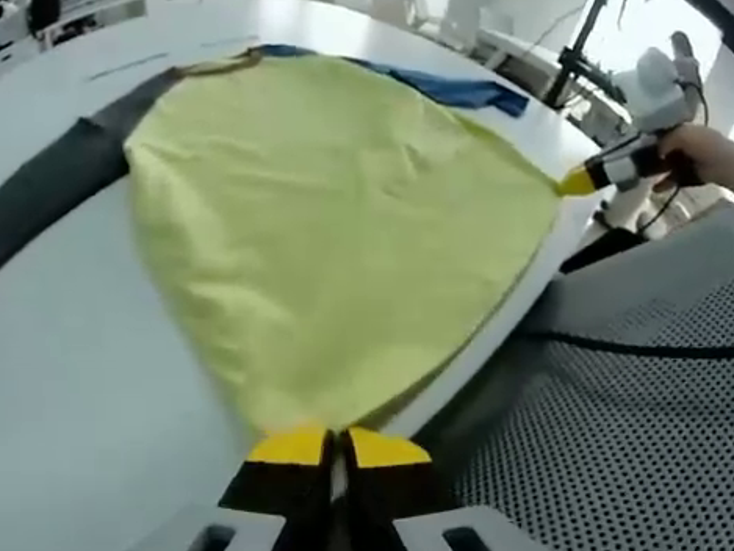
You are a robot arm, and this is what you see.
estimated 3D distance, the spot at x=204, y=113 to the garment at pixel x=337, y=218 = 7.1 in
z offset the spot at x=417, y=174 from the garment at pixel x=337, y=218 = 2.0 in
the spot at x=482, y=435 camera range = 5.6 in
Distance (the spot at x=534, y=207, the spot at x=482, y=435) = 8.4 in
